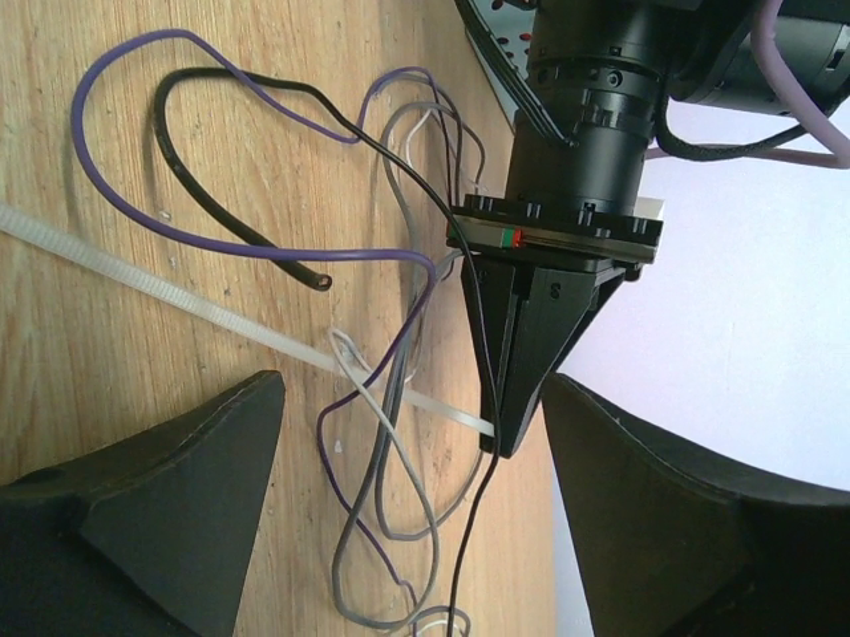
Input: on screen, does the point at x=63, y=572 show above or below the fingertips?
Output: below
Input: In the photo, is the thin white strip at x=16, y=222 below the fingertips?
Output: no
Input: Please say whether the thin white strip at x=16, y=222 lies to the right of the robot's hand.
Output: no
